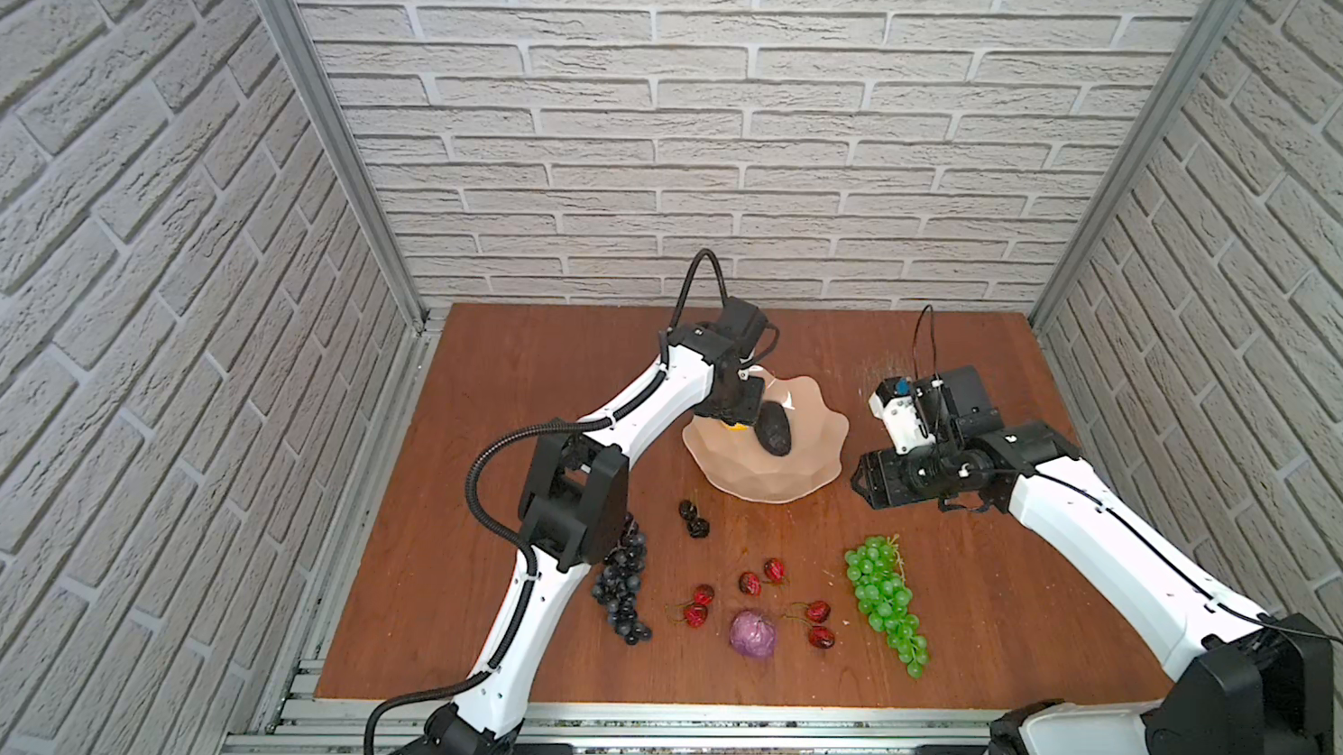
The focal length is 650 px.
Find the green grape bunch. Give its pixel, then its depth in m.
(877, 567), 0.884 m
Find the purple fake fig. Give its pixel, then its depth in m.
(753, 635), 0.818 m
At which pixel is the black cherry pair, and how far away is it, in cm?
(696, 528), 94.1 cm
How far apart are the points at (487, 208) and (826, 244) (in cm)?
59.3
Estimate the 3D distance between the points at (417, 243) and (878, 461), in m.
0.878
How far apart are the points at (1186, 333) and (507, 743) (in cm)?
101.1
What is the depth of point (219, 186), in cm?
75.1
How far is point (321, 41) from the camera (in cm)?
89.0
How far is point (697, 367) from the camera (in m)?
0.733
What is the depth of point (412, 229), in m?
1.141
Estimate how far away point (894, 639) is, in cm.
84.7
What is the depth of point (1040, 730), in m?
0.633
